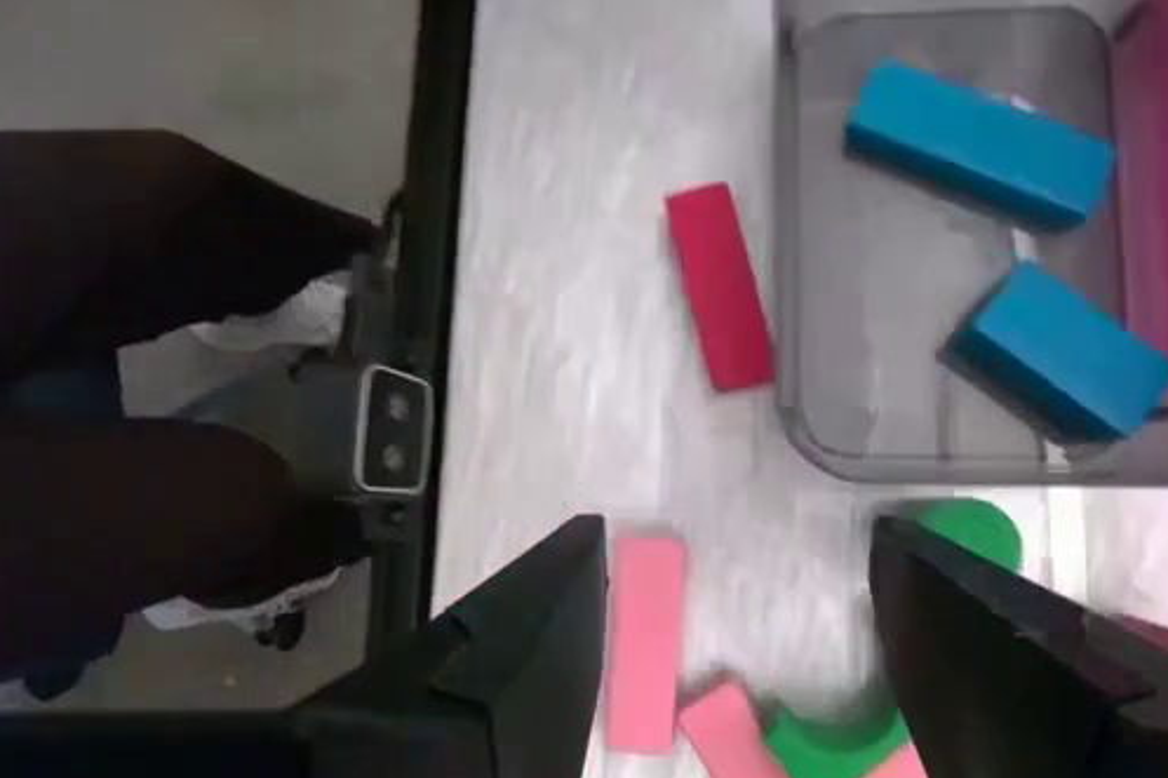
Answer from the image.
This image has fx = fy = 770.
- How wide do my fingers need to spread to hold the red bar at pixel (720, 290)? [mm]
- 26 mm.
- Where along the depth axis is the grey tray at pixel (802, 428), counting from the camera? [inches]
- 11.0 in.
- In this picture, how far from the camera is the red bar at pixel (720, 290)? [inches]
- 11.1 in.
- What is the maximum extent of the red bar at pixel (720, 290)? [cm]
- 7.8 cm.
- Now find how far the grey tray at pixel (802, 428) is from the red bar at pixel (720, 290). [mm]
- 59 mm.
